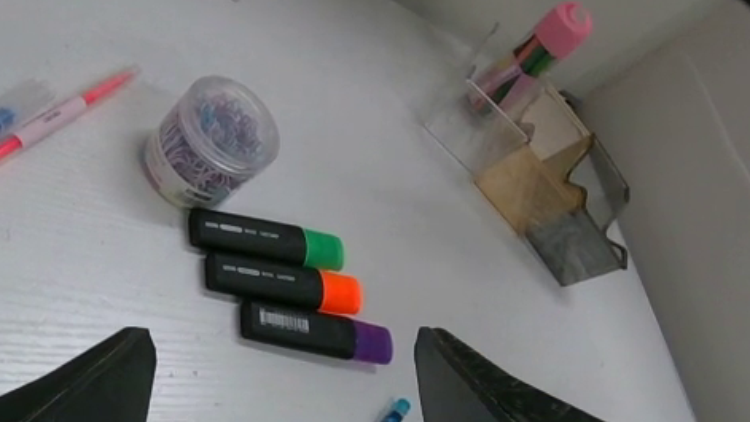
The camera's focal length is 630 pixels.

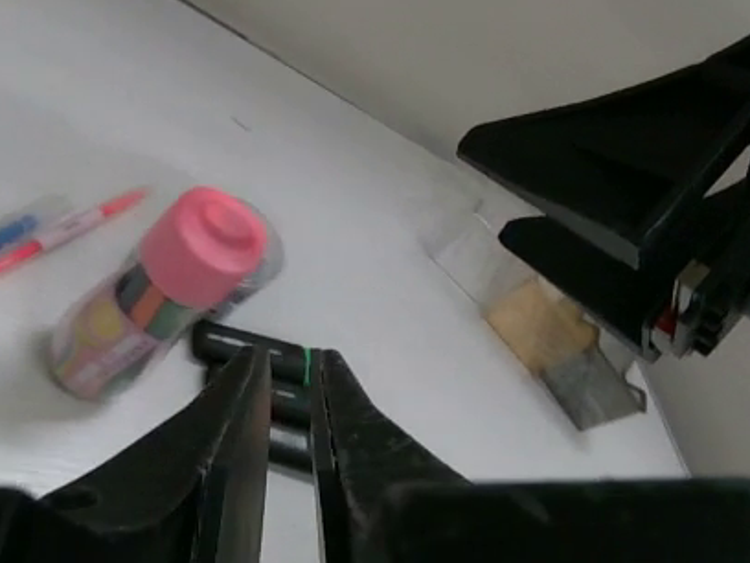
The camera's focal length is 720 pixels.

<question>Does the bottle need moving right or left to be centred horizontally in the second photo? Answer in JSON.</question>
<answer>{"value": "right"}</answer>
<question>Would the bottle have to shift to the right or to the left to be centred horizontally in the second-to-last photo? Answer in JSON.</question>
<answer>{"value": "left"}</answer>
